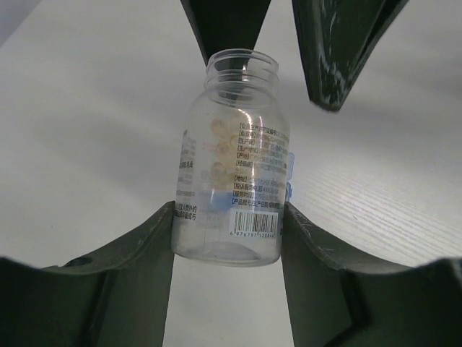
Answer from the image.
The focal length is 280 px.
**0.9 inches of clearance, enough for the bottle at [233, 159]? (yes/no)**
no

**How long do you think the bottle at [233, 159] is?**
3.6 inches

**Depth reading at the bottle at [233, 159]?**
4.5 inches

